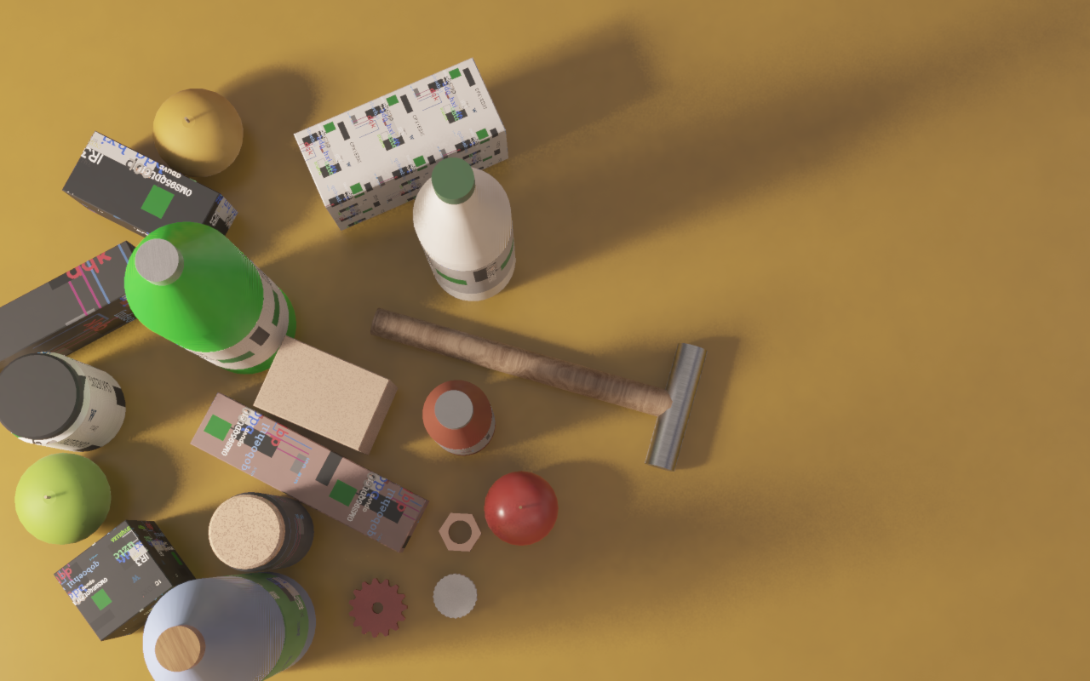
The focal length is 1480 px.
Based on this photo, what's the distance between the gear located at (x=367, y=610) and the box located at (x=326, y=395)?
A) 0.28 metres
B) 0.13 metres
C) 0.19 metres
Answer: C
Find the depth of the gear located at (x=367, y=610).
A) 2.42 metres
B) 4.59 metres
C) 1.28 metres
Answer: C
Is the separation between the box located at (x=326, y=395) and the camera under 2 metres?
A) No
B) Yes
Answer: B
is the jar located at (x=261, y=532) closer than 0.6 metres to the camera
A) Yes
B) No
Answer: B
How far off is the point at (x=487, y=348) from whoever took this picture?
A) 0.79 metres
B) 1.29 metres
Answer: B
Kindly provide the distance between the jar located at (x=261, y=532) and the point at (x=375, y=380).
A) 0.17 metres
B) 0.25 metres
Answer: A
